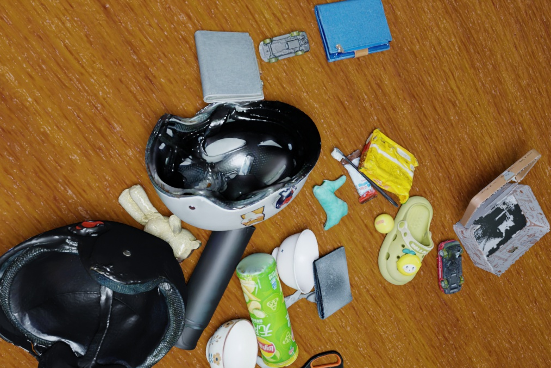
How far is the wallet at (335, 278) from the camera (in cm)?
98.2
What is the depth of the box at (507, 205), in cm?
105.5
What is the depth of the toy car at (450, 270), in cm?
108.2
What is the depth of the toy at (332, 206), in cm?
97.3
